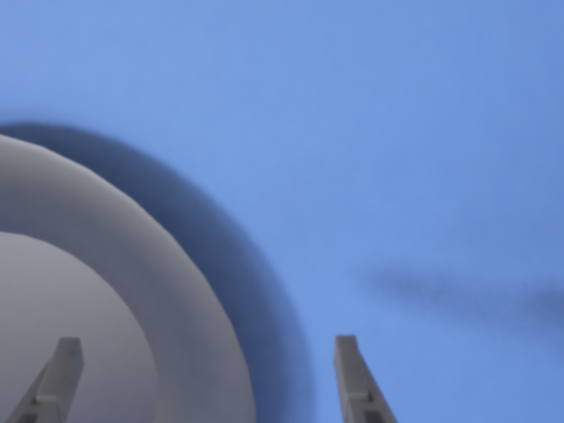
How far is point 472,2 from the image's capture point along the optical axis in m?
0.17

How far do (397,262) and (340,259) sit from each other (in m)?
0.02

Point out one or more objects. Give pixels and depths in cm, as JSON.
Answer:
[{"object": "plate", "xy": [26, 281], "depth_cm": 23.8}]

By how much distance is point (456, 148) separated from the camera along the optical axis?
0.19m

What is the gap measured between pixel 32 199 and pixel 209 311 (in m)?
0.07

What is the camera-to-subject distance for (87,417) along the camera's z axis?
254 mm

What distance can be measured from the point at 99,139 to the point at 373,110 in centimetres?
8.8

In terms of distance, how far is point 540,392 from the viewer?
208mm

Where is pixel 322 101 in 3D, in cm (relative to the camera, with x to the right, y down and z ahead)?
(1.1, -3.1, 19.2)

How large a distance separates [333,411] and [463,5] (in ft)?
0.44

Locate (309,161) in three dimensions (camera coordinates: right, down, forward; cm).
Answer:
(0.8, -1.5, 19.9)

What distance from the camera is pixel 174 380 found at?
23.2 cm

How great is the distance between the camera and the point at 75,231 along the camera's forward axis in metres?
0.22

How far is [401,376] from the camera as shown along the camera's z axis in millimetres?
218

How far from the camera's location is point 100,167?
0.715 feet
